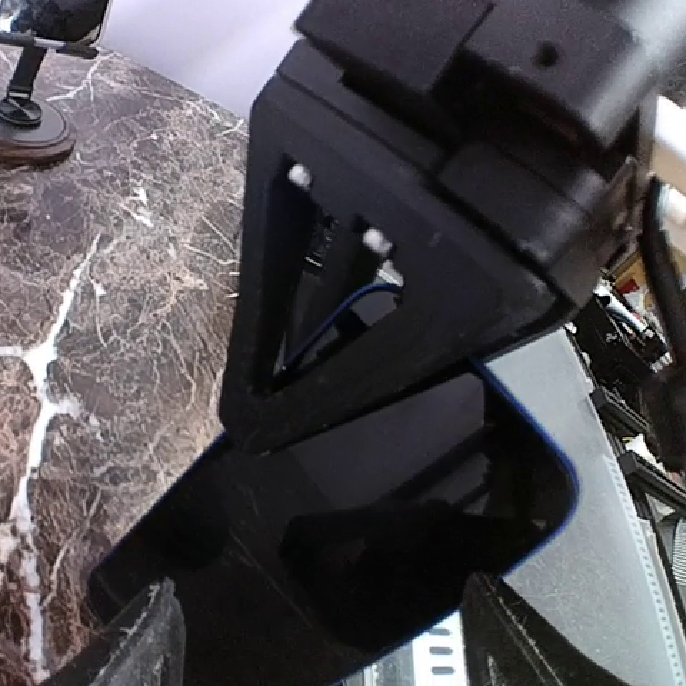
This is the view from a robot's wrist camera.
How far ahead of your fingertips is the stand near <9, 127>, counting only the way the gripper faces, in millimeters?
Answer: 227 mm
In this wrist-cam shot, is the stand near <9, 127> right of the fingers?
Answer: no
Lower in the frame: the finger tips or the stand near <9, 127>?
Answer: the finger tips
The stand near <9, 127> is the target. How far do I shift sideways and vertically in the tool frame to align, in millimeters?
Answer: left 203 mm and up 113 mm
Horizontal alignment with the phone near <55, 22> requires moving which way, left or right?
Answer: left
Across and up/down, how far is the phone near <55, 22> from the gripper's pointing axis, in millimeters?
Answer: left 160 mm and up 175 mm
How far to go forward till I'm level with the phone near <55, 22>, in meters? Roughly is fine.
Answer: 0.22 m
